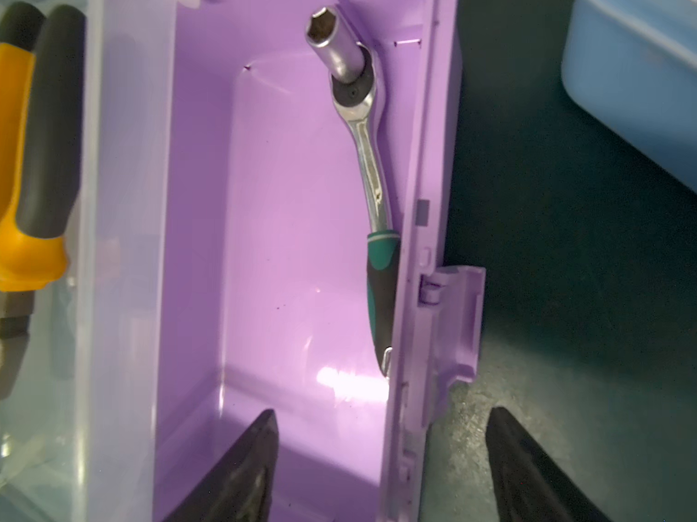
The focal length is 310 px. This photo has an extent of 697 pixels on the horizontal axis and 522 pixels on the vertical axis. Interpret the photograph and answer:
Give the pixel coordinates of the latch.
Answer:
[452, 316]

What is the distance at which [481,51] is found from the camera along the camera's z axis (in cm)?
14.1

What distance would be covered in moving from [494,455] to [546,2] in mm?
170

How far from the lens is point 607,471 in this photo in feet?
0.407

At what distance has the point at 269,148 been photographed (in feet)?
0.606

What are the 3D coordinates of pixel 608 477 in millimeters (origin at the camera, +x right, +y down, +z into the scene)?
(110, 86, 124)

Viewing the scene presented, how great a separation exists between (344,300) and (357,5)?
0.428 ft

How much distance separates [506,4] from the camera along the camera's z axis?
0.445ft

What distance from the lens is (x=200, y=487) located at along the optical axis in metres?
0.072

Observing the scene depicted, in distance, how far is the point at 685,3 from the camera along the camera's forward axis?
0.227ft

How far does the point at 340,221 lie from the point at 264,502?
11.6cm

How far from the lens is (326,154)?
17.0 cm

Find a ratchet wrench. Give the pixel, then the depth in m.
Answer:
[370, 174], 0.150 m

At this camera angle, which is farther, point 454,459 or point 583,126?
point 454,459

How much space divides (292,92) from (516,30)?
4.56 inches

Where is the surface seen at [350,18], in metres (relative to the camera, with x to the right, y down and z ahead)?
(0.002, -0.101, 0.137)

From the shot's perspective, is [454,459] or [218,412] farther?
[218,412]

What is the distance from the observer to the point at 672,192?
11.2cm

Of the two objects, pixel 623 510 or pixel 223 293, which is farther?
pixel 223 293
